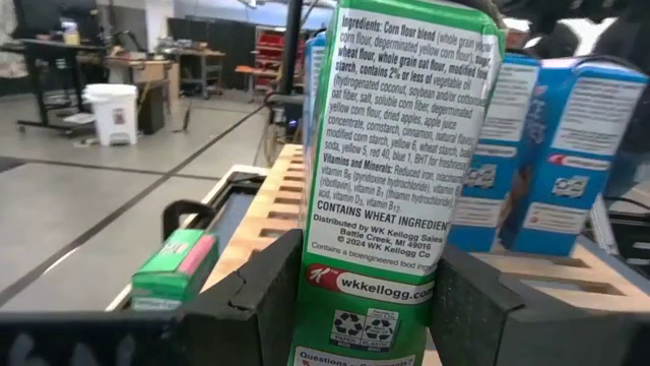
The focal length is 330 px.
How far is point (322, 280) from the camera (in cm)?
8.6
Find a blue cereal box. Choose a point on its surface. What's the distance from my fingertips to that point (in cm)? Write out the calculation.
Where the fingertips would meet: at (358, 243), depth ≈ 11.0 cm
Blue cereal box: at (590, 87), depth ≈ 17.9 cm
Ahead = object depth - fingertip depth = 17.9 - 11.0 = 6.9 cm
Right of the fingertips ≈ 13.4 cm
Down from the fingertips ≈ -7.3 cm
Distance = sqrt(ahead^2 + right^2 + down^2) = sqrt(6.9^2 + 13.4^2 + (-7.3)^2) = 16.7 cm
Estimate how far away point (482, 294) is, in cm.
6.5
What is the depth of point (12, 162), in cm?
270.9
